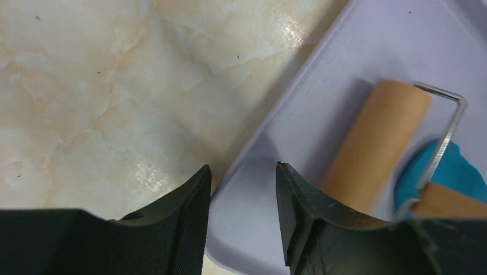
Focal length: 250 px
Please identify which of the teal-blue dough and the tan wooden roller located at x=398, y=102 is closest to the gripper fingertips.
tan wooden roller
